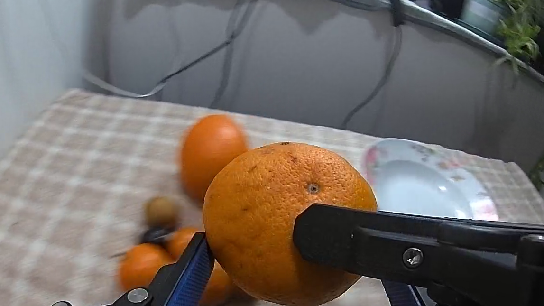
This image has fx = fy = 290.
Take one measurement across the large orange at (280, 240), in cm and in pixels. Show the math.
Physical span ≈ 6.4 cm
Edges: (265, 299), (305, 144)
Span in the image = sqrt((305 - 265)^2 + (299 - 144)^2) = 160 px
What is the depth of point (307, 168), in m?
0.109
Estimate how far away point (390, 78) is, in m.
0.521
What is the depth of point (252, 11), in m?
0.427
